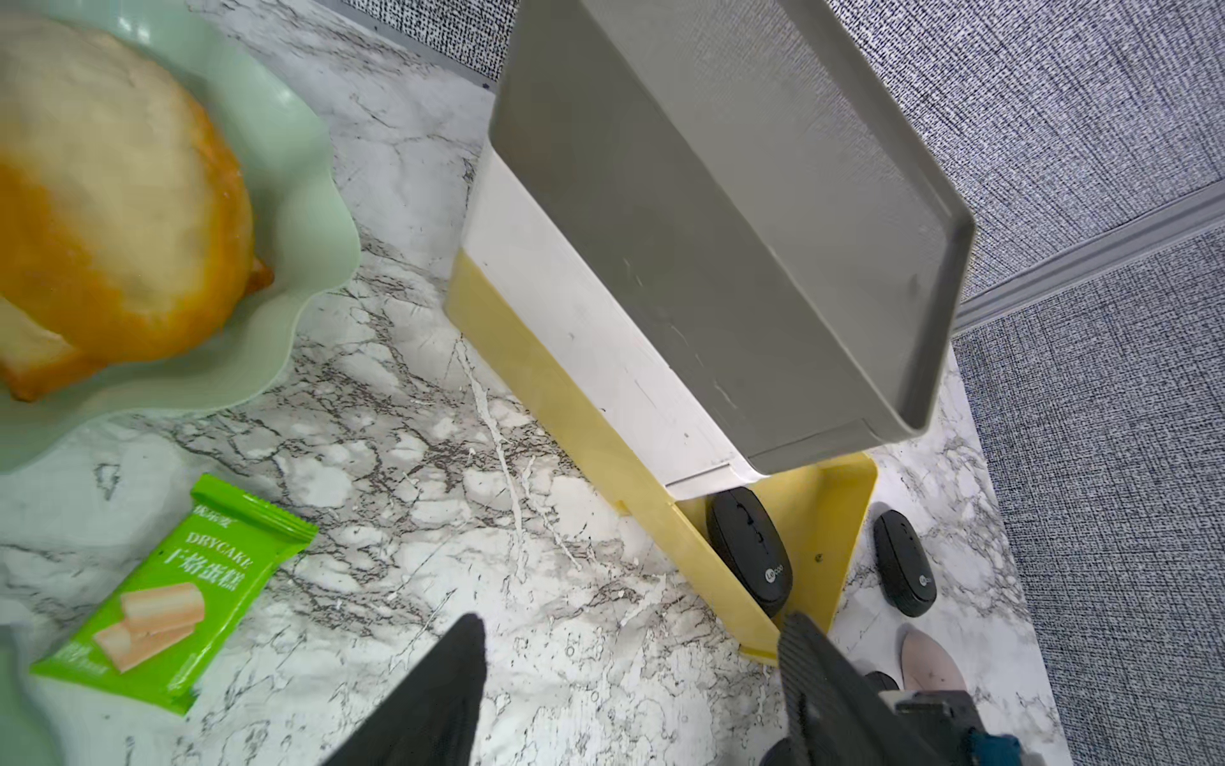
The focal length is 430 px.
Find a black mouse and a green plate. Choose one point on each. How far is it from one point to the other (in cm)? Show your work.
Black mouse: at (908, 581), depth ≈ 41.6 cm
Green plate: at (308, 246), depth ≈ 22.8 cm
Gap across the image ≈ 51.1 cm
Depth gap = 41.6 − 22.8 = 18.8 cm
Straight-line distance = √(gap across the image² + depth gap²) = √(51.1² + 18.8²) = 54.4 cm
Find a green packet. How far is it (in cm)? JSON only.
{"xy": [150, 639], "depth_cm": 17.7}
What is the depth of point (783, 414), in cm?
17.1
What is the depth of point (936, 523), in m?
0.520
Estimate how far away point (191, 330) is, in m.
0.189
